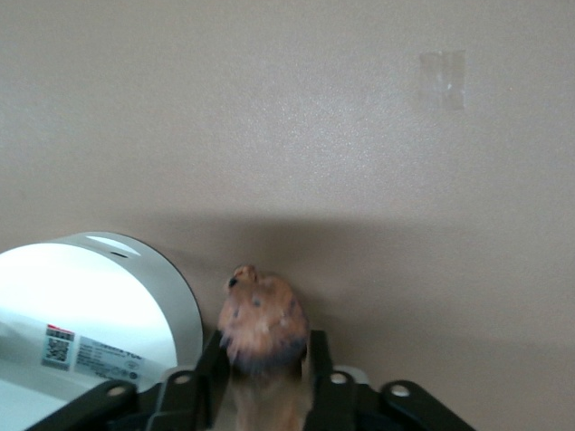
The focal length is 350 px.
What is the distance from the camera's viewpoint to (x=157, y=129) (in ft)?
0.621

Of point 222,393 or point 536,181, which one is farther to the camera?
point 536,181

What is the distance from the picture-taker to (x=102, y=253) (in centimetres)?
16.5

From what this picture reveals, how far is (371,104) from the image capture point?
0.592 feet

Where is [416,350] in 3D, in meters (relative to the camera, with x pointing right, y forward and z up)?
(0.071, 0.191, -0.075)

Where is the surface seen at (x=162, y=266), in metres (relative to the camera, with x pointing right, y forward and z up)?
(-0.066, 0.187, -0.027)

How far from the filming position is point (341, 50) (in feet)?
0.587

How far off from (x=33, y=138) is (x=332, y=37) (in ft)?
0.563

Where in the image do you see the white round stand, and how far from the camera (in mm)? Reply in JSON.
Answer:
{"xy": [98, 314], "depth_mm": 168}

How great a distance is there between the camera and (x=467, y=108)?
177 mm

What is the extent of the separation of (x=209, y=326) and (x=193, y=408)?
0.106 metres

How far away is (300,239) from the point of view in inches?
7.47

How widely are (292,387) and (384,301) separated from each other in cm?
7.2

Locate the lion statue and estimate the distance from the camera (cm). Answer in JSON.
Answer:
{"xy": [262, 328], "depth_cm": 13.3}

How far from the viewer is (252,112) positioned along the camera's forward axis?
18.5cm

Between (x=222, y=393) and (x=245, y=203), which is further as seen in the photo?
(x=245, y=203)

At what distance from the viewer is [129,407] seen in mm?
106

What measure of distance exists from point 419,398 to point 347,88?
143mm
